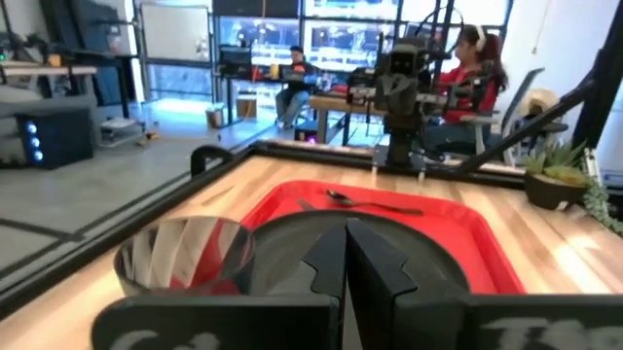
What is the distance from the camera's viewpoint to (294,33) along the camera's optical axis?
4084mm

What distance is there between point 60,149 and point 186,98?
2.292 metres

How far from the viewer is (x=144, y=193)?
2.402 meters

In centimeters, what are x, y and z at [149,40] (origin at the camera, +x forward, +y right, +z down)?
(461.2, -243.8, -203.5)

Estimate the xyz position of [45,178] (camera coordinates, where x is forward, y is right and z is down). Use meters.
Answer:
(2.572, -2.222, 0.003)

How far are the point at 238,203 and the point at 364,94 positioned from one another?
0.994 ft

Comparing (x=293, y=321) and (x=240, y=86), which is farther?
(x=240, y=86)

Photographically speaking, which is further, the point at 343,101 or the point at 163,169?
the point at 163,169

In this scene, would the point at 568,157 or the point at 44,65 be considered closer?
the point at 568,157

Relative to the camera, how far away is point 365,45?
155.35 inches

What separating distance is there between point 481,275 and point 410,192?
0.262 m

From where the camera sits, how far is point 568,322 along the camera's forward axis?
3.6 centimetres

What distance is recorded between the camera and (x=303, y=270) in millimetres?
68

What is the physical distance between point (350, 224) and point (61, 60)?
3.942m

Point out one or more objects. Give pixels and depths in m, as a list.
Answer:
- cup [186,255]: 0.256 m

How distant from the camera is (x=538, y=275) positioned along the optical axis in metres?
0.407

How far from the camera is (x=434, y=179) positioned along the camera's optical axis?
0.725 metres

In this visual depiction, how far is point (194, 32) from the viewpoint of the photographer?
443.7 cm
